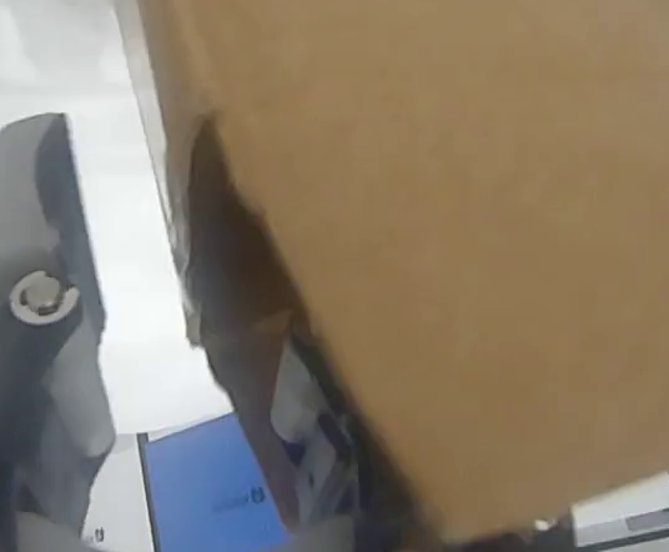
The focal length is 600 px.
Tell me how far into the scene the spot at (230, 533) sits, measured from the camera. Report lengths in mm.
Its depth is about 3562 mm.

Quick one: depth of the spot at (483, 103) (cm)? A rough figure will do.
The spot at (483, 103) sits about 8 cm away.

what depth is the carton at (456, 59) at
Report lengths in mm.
About 82 mm.

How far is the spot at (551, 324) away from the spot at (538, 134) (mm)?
25 mm

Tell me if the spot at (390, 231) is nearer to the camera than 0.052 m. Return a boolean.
false

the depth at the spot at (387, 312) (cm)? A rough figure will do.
Roughly 7 cm from the viewpoint.

